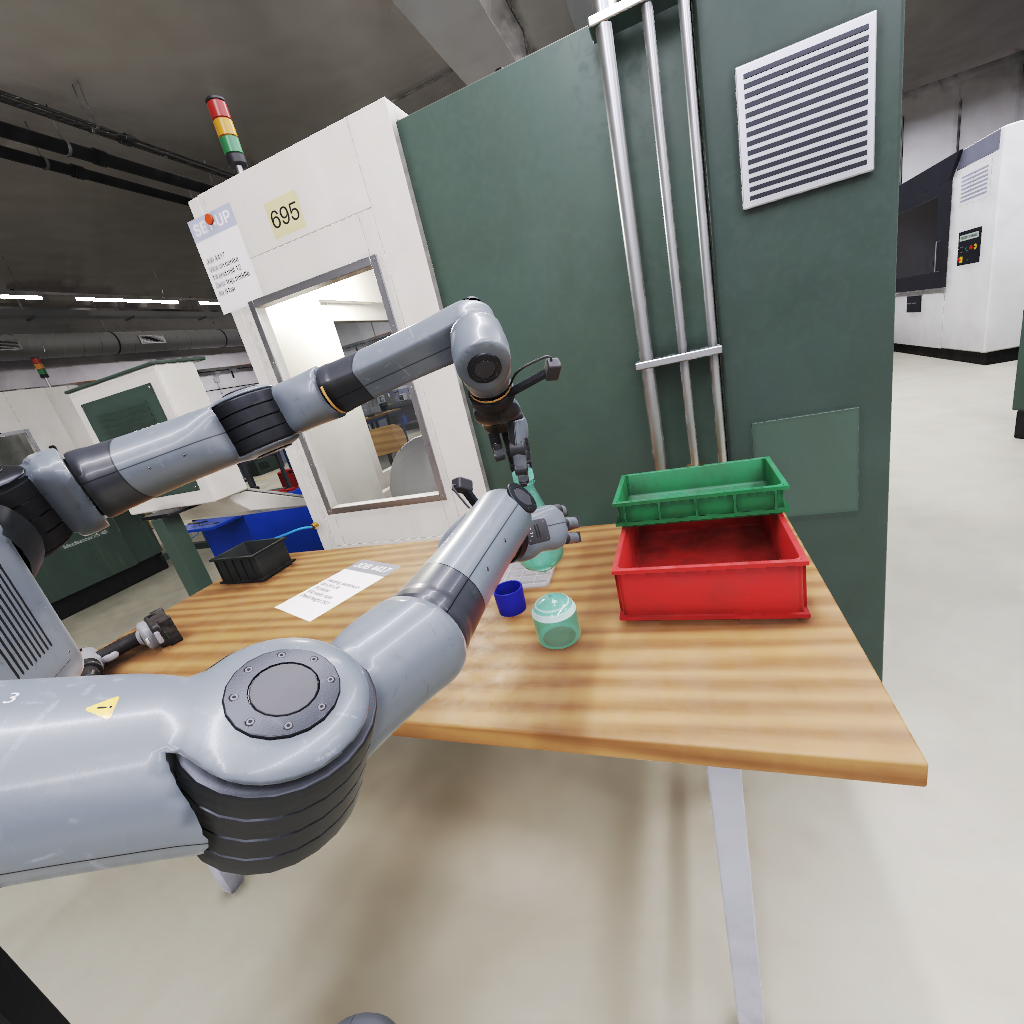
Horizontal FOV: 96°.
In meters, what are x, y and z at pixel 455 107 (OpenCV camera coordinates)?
(-0.146, -1.047, 1.186)

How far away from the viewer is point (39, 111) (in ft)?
10.98

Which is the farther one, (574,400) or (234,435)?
(574,400)

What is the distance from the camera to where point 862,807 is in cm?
121.1

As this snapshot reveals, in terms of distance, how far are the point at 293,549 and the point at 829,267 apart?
3549mm

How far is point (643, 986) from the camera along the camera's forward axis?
3.219 ft

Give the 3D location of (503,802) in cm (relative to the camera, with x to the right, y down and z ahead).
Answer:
(-2.7, 92.8, 146.4)

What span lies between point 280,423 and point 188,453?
0.382ft

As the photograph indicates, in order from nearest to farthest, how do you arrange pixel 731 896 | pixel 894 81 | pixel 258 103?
1. pixel 731 896
2. pixel 894 81
3. pixel 258 103

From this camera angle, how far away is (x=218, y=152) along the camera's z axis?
16.149ft

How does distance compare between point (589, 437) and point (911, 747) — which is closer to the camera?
point (911, 747)

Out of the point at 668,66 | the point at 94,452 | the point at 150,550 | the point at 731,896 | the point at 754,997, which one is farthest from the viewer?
the point at 150,550

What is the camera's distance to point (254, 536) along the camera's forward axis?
3219mm

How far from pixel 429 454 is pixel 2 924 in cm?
202.9

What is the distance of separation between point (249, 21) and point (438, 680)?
5.22 metres

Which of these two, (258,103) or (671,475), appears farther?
(258,103)

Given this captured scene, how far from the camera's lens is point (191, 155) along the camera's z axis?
191.32 inches

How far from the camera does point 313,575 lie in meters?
1.45

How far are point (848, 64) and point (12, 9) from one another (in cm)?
488.1

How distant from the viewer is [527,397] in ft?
4.63

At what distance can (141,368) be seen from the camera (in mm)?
1585

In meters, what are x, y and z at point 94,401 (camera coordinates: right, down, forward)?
(-1.564, -0.414, 1.716)

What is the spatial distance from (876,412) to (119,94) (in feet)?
19.32
